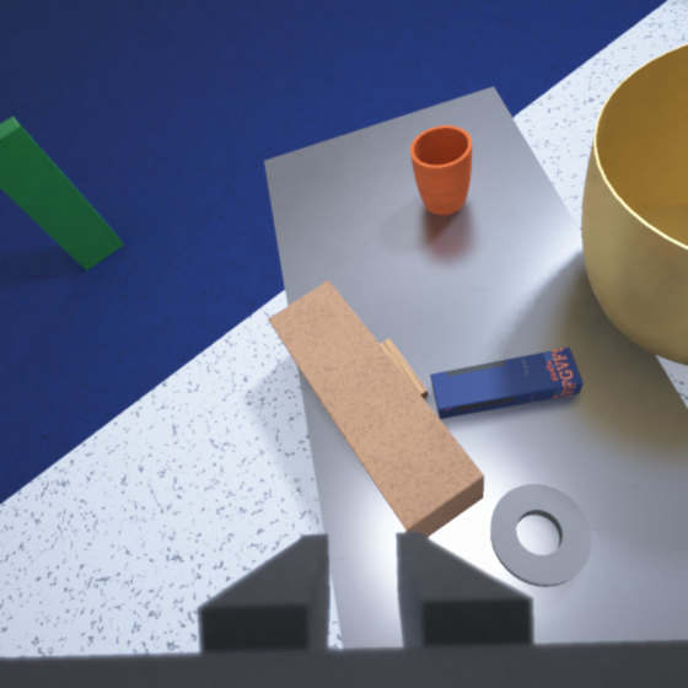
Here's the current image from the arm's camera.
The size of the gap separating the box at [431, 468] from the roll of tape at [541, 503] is 0.01 m.
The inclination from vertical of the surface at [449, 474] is 90°.
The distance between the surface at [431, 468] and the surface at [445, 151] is 0.36 m.
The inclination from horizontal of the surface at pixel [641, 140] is 83°.
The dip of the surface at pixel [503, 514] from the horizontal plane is 0°.
